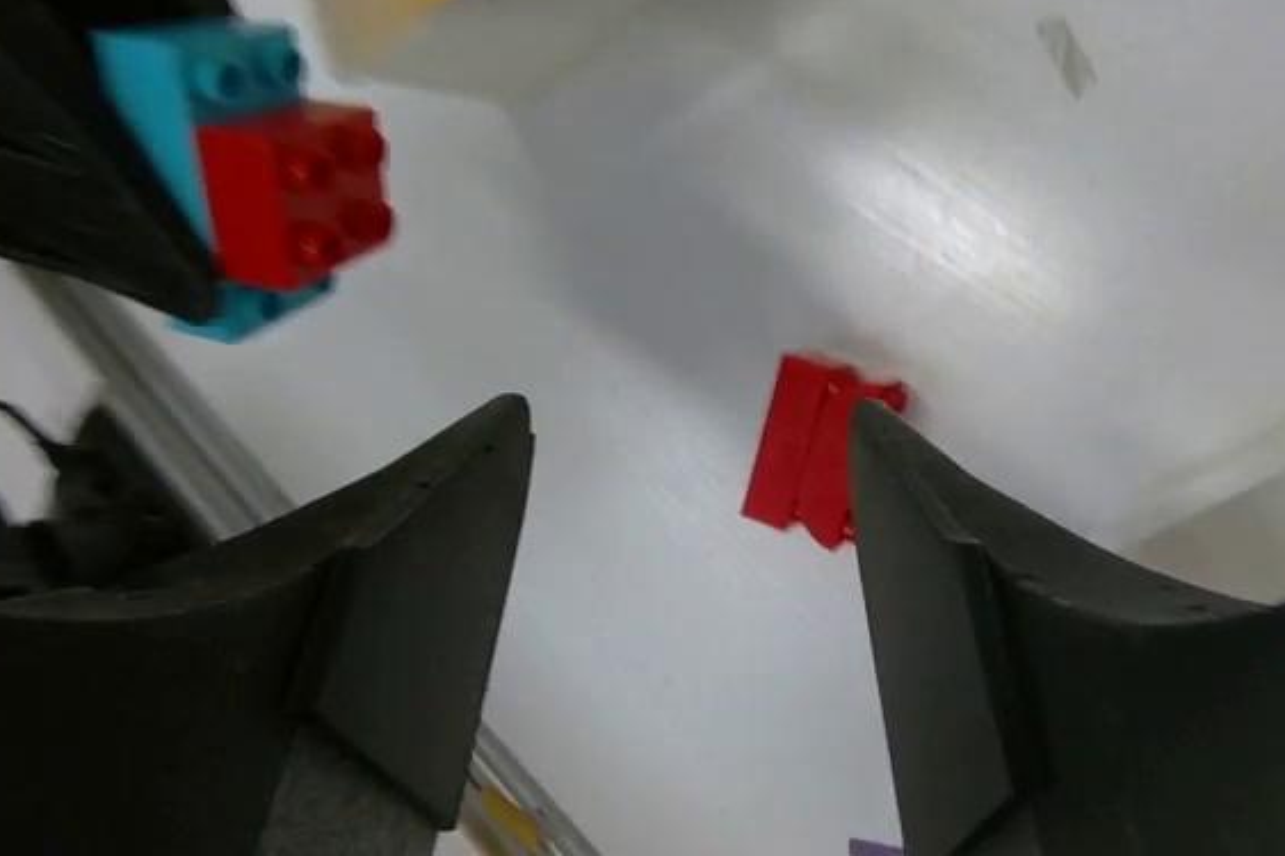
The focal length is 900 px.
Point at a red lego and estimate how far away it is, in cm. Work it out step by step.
Pixel: (293, 176)
Edge pixels: (212, 214), (381, 179)
Size in pixels = √((381 - 212)² + (214 - 179)²) = 173 px
Physical size ≈ 3.4 cm
Distance from the camera = focal length · physical size / size in pixels = 900 · 3.4 / 173 = 17.7 cm
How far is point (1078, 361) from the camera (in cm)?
31.7
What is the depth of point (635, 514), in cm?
39.2
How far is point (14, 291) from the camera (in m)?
0.59
